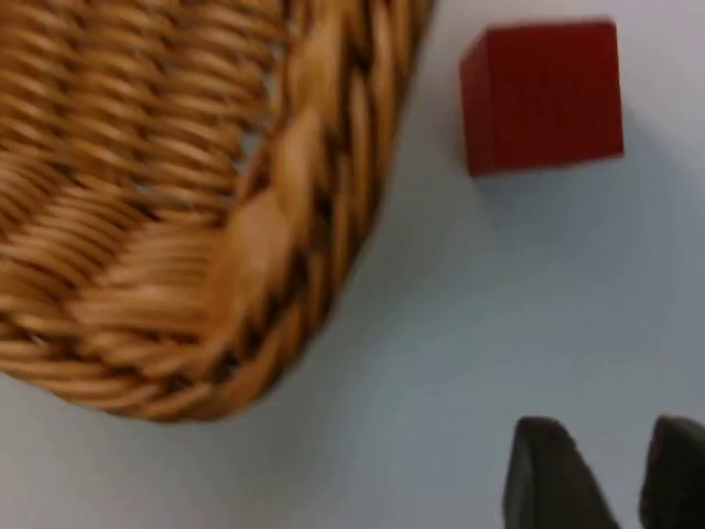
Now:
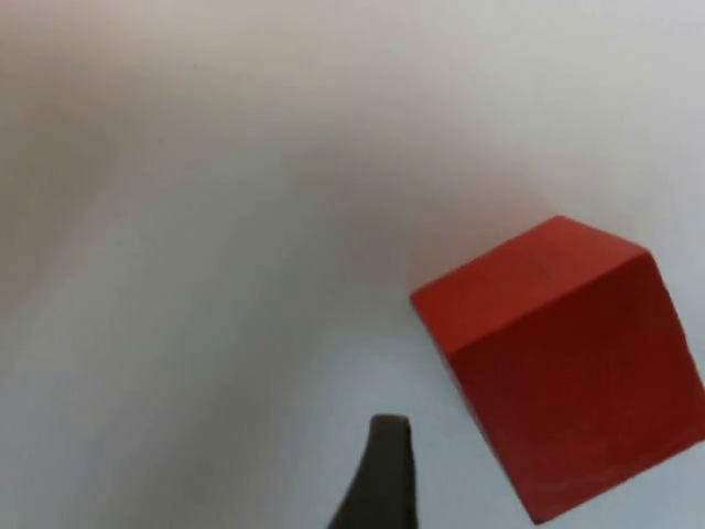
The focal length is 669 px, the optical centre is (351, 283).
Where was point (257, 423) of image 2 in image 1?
[415, 154]
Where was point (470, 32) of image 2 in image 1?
out of view
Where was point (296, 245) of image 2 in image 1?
[445, 32]
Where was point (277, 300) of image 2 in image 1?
[431, 69]
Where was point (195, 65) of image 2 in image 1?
out of view
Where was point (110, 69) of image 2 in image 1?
out of view
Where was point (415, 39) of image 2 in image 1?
out of view
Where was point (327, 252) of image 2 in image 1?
[465, 38]
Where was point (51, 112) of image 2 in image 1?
out of view
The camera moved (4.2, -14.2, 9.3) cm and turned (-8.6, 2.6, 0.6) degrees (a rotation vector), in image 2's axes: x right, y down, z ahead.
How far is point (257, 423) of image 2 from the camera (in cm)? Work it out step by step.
In image 1: (415, 154)
Lens distortion: small
With the camera's turn undone = (415, 154) rotated by (8.6, -2.6, -0.6) degrees = (385, 46)
Shift in y = 46 - 423 = -377 px
Pixels from centre = 46 - 283 = -237 px
Depth = (focal length · move down - pixels from centre · move ahead) / shift = (669 · (-14.2) - (-237) · 9.3) / (-377) = (-9499.8 - (-2204.1)) / (-377) = -7295.7 / (-377) = 19.4 cm
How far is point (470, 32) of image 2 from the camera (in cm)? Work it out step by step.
In image 1: out of view, so can't triangulate
Estimated depth ≈ 17.5 cm
